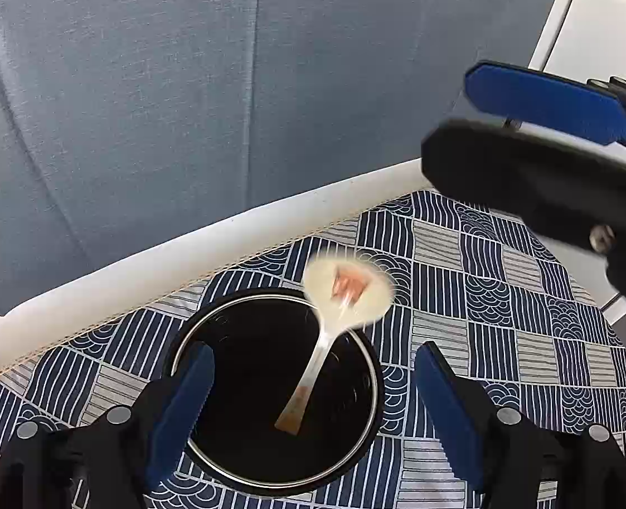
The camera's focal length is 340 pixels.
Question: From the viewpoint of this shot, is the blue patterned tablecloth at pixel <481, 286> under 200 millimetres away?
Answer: nope

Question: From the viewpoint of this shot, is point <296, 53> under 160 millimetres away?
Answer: nope

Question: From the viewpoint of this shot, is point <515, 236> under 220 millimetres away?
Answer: nope

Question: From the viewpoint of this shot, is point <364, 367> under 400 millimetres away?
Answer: yep

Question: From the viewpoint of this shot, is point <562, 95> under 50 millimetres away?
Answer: nope

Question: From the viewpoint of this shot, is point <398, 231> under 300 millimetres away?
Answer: nope

